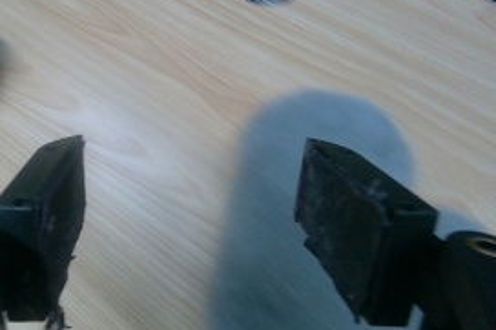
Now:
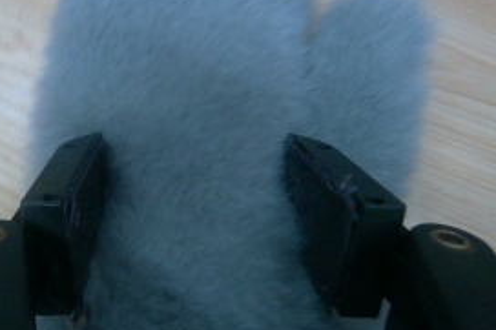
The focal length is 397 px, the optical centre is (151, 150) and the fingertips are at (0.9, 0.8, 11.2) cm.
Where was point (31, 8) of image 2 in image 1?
[202, 165]
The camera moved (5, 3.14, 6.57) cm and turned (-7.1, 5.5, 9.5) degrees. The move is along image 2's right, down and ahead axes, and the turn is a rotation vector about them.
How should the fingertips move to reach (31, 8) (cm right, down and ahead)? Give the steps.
In image 1: (202, 165)
Lens distortion: small
With the camera's turn undone = (202, 165) rotated by (7.1, -5.5, -9.5) degrees = (162, 111)
Parallax in x = 162 − 31 = 131 px
Pixels from centre = 162 − 151 = 11 px
Depth = (focal length × move right − pixels from centre × move ahead) ÷ parallax = (397 × 5 − 11 × 6.57) ÷ 131 = (1985 − 72.27) ÷ 131 = 1912.73 ÷ 131 = 14.6 cm
Right of the camera = (x − centre x) × depth ÷ focal length = (31 − 151) × 14.6 ÷ 397 = -4.4 cm
Down from the camera = (y − centre y) × depth ÷ focal length = (8 − 150) × 14.6 ÷ 397 = -5.2 cm
From the fingertips = (right, down, depth) − fingertips = (-4.4, -5.2, 14.6) − (0.9, 0.8, 11.2) = (-5.3, -6.0, 3.4) cm
Between the fingers? no
